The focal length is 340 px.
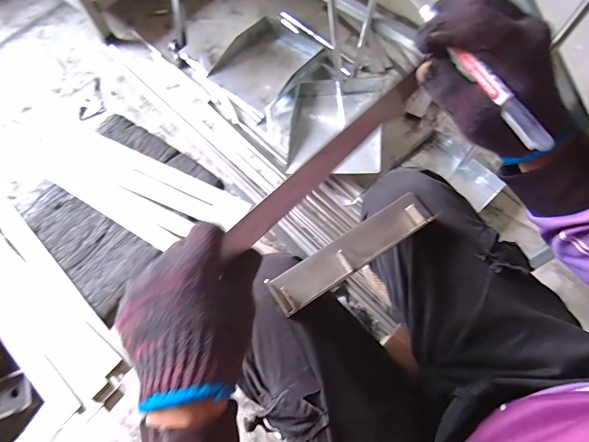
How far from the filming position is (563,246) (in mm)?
334

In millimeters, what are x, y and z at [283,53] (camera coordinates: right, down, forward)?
(-38, -573, 1161)

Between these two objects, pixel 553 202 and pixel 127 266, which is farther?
pixel 127 266

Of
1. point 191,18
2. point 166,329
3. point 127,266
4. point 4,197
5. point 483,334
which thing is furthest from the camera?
point 191,18

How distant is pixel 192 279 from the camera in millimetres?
239

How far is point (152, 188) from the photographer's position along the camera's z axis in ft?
1.689

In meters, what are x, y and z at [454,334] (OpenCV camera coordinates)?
(0.186, 0.131, 0.394)

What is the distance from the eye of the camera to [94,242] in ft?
1.604

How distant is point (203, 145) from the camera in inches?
39.59

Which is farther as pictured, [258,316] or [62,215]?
[62,215]

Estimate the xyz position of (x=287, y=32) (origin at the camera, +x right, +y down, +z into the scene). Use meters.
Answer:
(-0.026, -0.655, 1.181)

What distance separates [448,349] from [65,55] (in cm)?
142.9

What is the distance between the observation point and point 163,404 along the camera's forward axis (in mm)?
217

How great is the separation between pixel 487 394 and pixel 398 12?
121.6cm

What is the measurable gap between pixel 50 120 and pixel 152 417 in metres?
1.162

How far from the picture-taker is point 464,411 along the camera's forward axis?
349 mm

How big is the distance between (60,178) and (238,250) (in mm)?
410

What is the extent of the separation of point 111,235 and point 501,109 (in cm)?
49.4

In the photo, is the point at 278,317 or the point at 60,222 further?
the point at 60,222

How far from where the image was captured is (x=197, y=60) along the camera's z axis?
1.110 m

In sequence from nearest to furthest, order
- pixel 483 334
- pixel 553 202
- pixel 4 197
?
1. pixel 553 202
2. pixel 483 334
3. pixel 4 197

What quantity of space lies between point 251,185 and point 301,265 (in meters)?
0.605

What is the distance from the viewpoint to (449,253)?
1.289ft
